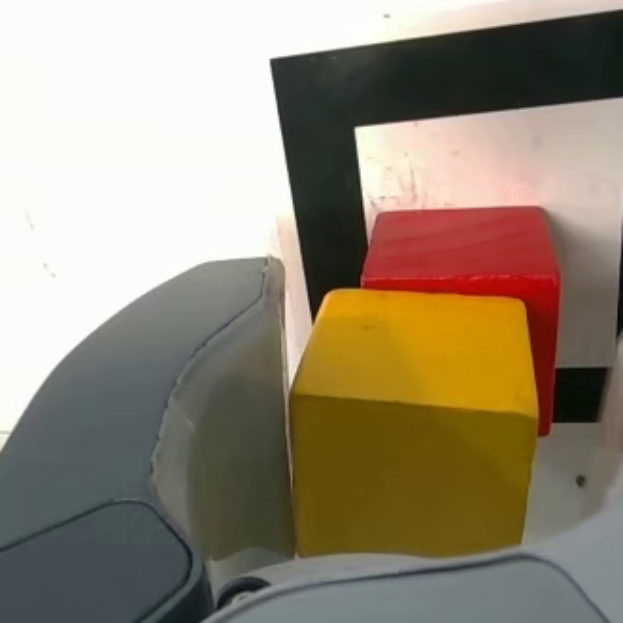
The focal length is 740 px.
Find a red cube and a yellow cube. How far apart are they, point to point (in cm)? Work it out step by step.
Red cube: pixel (493, 252), depth ≈ 15.7 cm
Yellow cube: pixel (414, 397), depth ≈ 12.1 cm
Difference in the image plane ≈ 3.7 cm
Depth difference = 15.7 - 12.1 = 3.6 cm
Total distance = √(difference in the image plane² + depth difference²) = √(3.7² + 3.6²) = 5.2 cm
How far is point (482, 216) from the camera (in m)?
0.176
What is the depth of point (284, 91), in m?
0.177
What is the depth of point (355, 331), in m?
0.139
